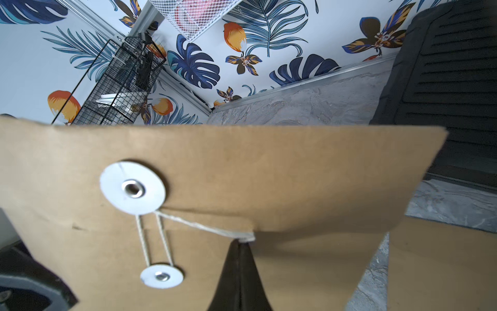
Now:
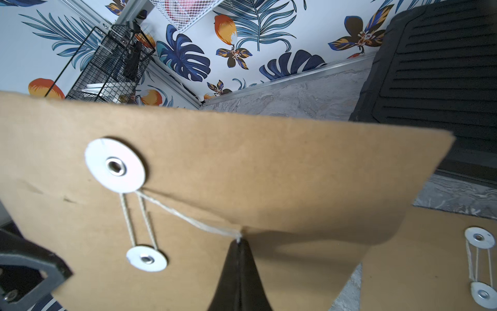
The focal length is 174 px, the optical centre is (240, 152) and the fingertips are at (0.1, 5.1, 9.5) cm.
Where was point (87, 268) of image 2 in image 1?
[94, 294]
